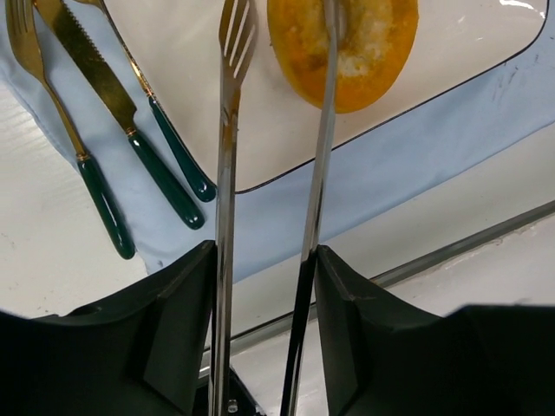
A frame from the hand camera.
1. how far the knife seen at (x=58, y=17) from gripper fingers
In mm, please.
~183 mm
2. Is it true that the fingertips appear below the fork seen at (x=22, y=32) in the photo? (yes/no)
yes
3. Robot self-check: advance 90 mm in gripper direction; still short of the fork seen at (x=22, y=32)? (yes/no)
yes
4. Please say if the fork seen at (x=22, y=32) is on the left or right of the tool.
left
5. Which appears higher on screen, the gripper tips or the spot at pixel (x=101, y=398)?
the gripper tips
